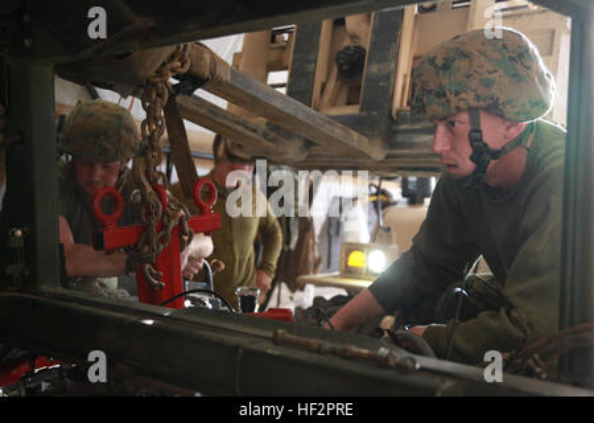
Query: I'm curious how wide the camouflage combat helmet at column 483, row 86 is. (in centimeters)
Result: 29.1 cm
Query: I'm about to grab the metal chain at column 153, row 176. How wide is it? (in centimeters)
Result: 6.2 cm
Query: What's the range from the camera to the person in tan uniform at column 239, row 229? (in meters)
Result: 3.532 m
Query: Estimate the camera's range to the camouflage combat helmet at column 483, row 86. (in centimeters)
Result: 167.5 cm
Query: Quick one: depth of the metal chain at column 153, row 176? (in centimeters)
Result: 157.1 cm
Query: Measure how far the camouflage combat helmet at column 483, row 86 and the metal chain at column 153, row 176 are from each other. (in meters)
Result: 0.690 m
